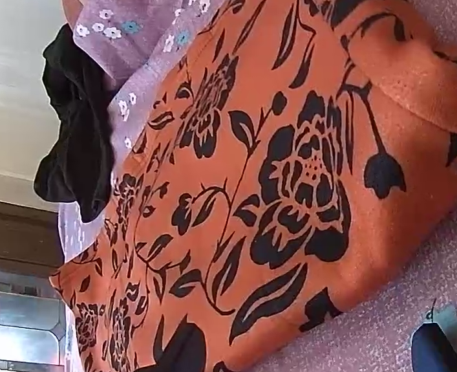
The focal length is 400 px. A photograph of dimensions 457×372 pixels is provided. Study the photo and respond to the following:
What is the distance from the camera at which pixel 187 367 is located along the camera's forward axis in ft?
0.339

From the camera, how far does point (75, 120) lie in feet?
2.061

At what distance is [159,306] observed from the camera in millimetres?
236

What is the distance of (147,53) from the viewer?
555 millimetres

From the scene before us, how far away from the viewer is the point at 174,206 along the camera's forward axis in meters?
0.267

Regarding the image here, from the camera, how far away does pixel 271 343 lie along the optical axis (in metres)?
0.147

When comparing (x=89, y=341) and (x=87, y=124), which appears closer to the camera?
(x=89, y=341)

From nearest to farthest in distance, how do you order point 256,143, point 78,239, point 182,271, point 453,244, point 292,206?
point 453,244 → point 292,206 → point 256,143 → point 182,271 → point 78,239

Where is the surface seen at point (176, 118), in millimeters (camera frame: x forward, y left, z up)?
(329, 44, 56)

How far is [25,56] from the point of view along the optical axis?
60.36 inches

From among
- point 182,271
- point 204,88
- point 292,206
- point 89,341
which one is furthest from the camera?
point 89,341

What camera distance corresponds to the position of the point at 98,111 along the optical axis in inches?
23.83

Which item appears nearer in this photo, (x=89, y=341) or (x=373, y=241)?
(x=373, y=241)

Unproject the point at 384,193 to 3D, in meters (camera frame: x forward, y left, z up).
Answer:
(0.098, -0.040, -0.002)

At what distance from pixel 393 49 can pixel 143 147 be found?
312 millimetres

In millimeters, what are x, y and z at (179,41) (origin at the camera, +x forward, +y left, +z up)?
(418, 58, 158)

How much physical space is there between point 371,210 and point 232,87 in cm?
13.8

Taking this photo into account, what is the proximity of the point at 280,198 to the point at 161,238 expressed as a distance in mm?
129

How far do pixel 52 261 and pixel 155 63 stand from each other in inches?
40.12

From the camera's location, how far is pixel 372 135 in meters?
0.098

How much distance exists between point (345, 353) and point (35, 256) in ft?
4.281

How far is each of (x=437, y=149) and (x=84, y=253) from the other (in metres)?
0.458

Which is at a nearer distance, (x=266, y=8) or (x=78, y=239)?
(x=266, y=8)
